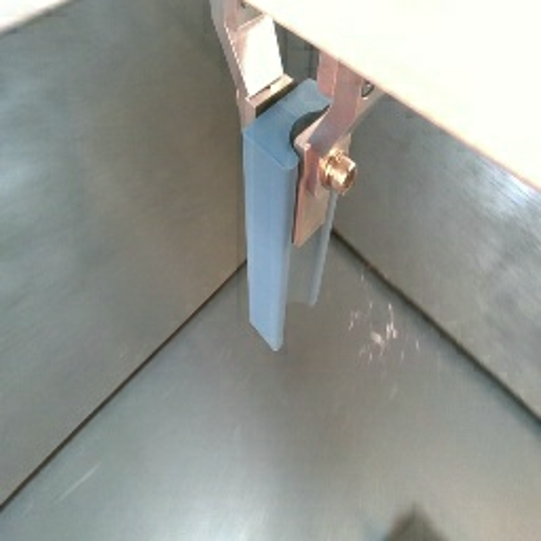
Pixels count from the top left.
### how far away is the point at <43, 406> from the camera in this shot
25.2 cm

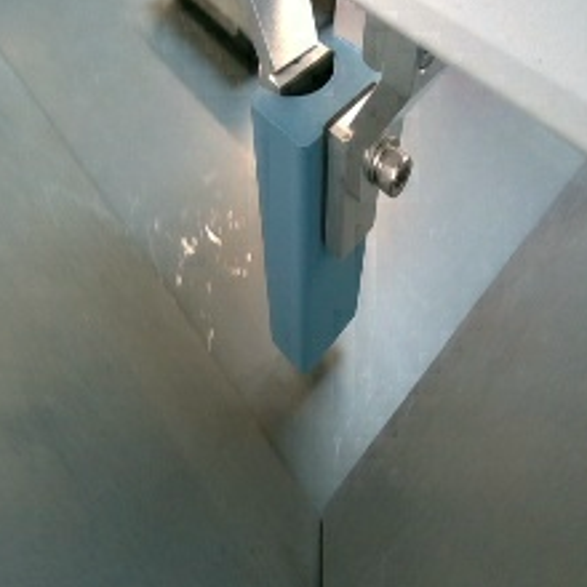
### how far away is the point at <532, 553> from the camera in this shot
11.4 cm

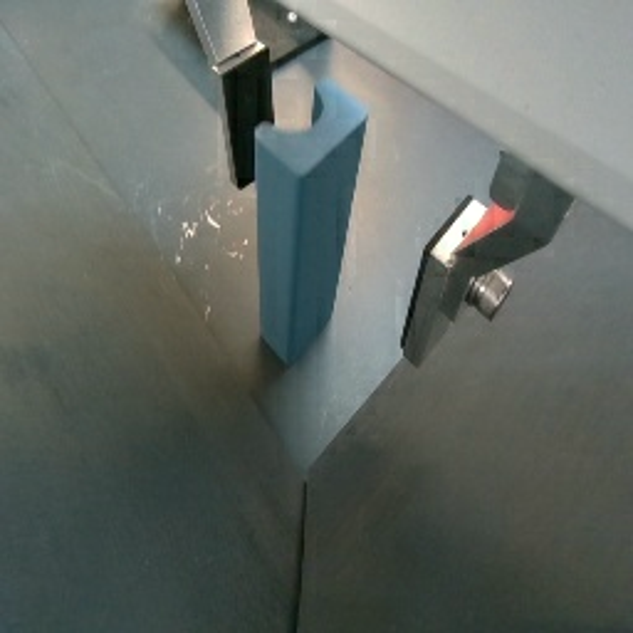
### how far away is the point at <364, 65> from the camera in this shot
33.2 cm

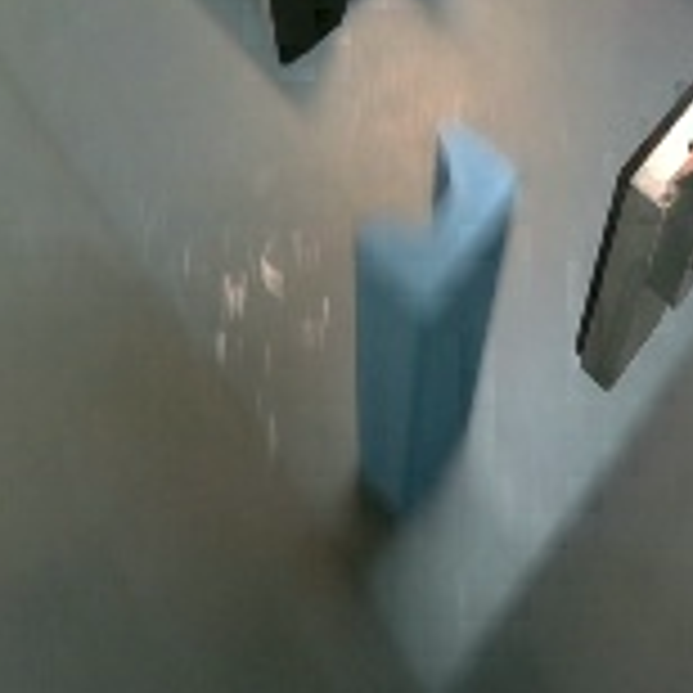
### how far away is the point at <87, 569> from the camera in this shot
17.6 cm

